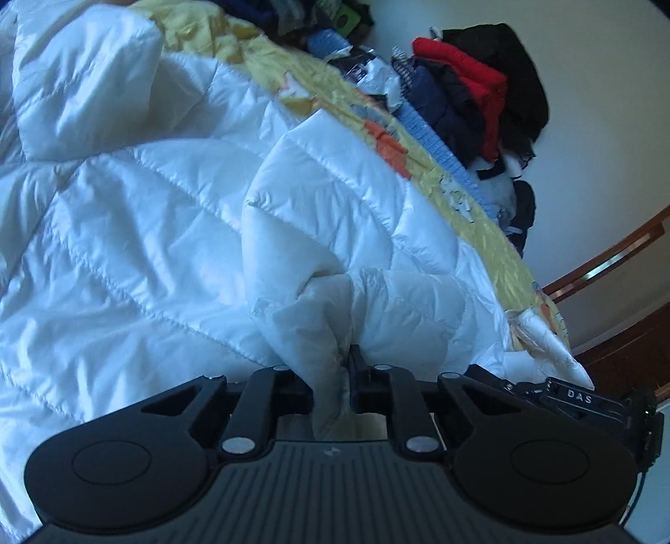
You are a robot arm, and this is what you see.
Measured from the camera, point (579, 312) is 2.58 metres away.
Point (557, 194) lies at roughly 1.55 metres from the camera.
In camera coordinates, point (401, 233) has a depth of 0.21 metres.
